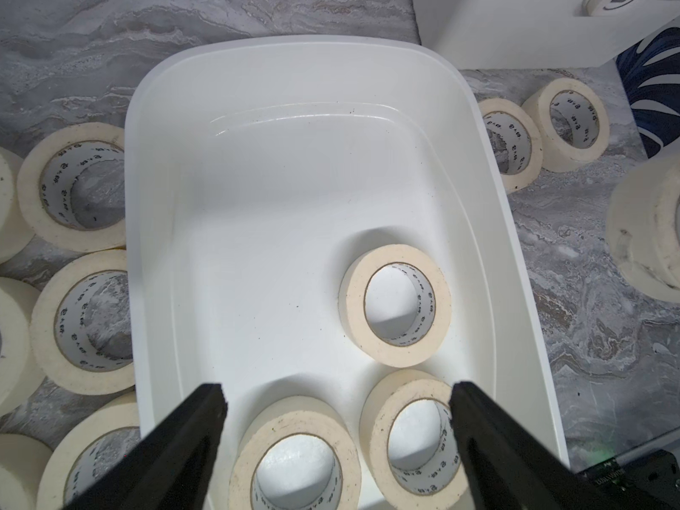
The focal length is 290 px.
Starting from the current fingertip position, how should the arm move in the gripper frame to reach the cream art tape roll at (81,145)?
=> Left by 0.238 meters, then up by 0.041 meters, then forward by 0.212 meters.
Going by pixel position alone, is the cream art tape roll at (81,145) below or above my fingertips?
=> Above.
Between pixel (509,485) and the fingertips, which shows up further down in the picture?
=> Pixel (509,485).
